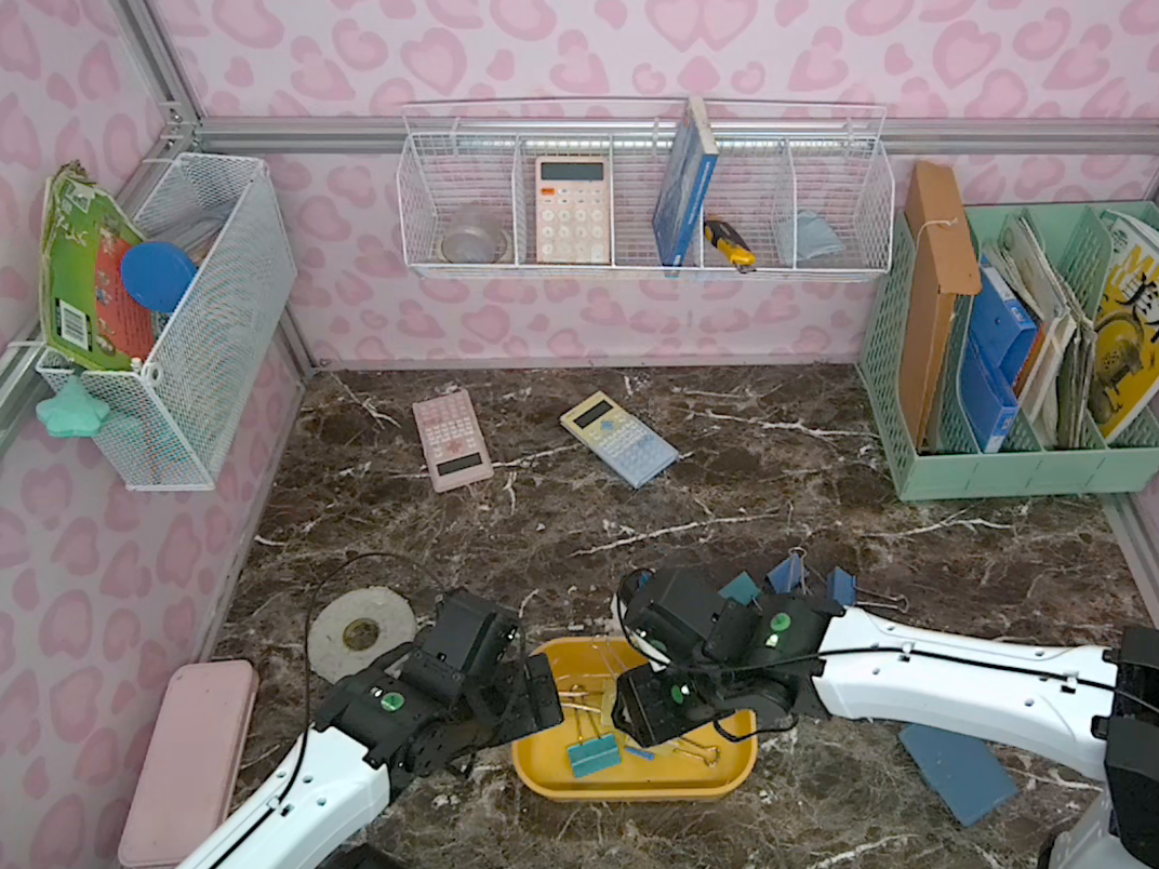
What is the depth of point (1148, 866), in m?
0.481
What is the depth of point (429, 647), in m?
0.630
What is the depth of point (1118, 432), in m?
1.077
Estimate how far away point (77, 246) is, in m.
0.719
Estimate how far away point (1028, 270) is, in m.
0.988
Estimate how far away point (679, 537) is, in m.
1.039
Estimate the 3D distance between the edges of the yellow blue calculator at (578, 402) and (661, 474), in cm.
16.8
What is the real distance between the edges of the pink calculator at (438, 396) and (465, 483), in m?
0.147
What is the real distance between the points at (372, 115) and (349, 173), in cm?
9.2
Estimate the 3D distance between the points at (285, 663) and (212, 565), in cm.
20.1
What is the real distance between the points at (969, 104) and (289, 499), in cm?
100.0
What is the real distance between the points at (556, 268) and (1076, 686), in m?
0.693
